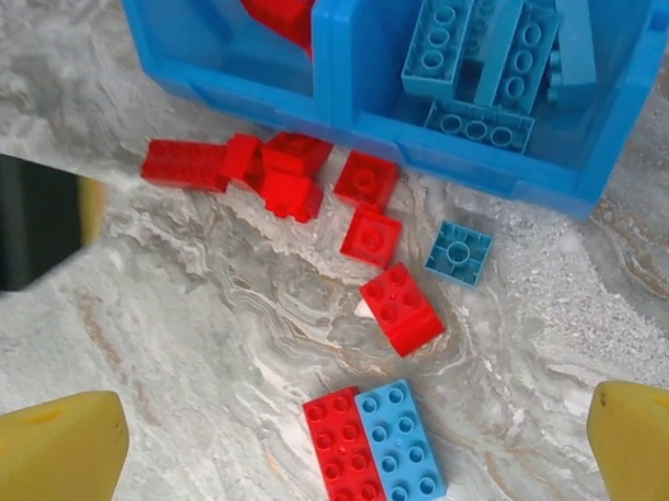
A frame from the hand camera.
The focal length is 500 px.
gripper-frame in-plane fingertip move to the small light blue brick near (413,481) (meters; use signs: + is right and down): 0.033, 0.169
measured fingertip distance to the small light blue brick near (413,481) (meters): 0.205
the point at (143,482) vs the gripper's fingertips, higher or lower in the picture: lower
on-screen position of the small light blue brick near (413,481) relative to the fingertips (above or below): below
